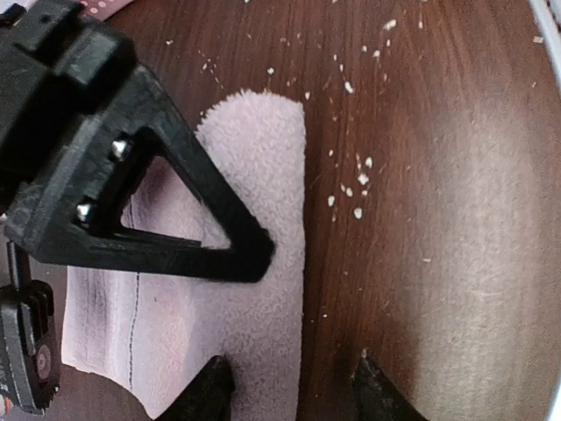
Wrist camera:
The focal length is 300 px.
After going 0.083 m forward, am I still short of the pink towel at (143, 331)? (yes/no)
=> no
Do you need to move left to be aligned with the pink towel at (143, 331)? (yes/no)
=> yes
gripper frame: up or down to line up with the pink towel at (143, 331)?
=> down
